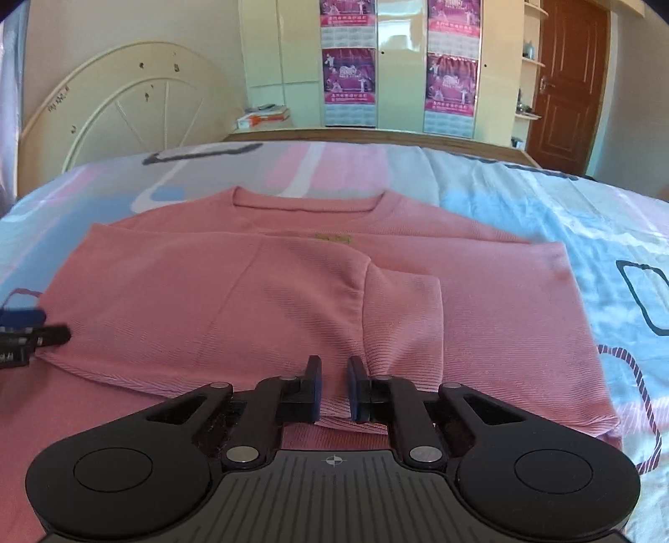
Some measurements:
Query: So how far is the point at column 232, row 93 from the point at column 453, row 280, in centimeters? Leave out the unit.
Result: 225.3
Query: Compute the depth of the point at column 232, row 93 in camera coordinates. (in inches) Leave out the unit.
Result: 70.8
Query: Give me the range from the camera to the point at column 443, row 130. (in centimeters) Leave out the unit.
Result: 210.0
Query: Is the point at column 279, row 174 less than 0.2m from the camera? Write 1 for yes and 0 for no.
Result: 0
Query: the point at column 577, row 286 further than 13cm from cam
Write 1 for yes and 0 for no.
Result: 1
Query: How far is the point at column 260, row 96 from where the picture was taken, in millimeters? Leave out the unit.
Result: 2063
